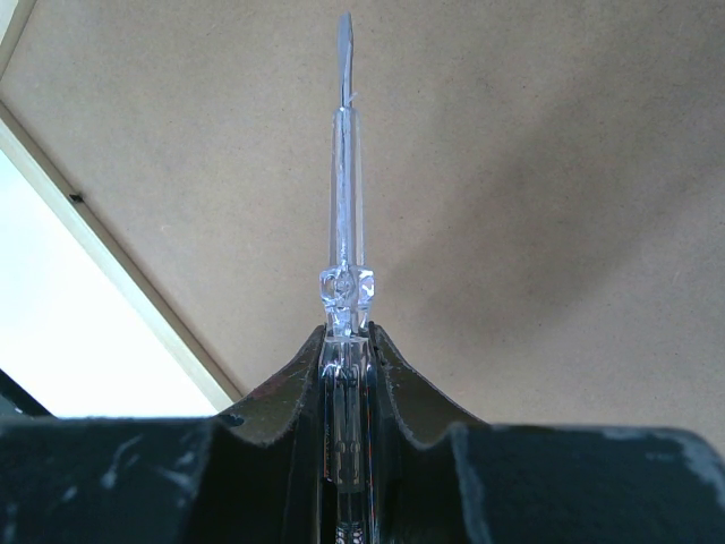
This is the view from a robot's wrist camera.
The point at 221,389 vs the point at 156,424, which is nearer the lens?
point at 156,424
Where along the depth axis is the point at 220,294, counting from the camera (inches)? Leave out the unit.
8.5
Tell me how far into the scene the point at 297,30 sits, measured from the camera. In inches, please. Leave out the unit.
6.1
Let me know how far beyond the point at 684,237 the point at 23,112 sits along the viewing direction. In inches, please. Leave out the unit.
3.1
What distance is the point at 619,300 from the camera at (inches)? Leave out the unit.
6.0
